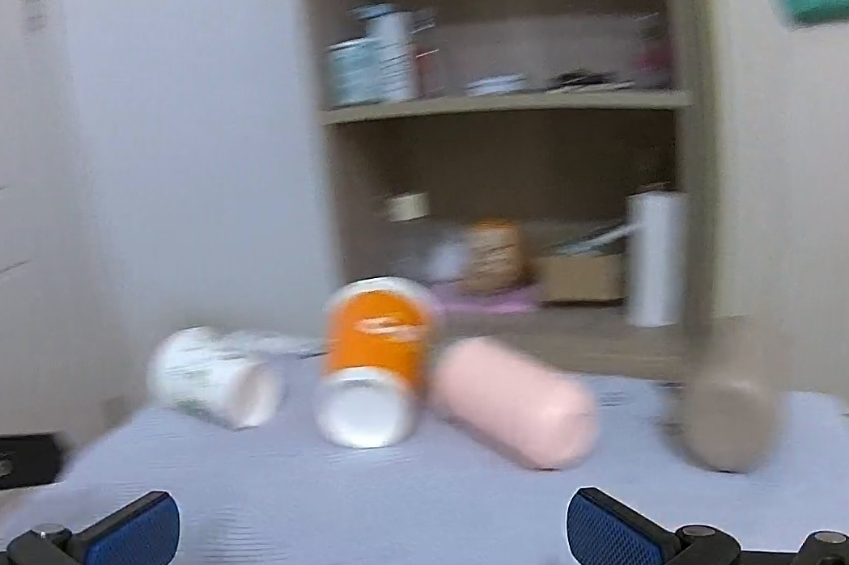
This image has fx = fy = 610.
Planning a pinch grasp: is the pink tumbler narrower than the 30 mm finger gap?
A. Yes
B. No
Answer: B. No
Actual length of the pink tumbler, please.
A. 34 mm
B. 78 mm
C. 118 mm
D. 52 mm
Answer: C. 118 mm
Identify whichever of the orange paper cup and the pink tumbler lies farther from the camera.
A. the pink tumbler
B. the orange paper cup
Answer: B. the orange paper cup
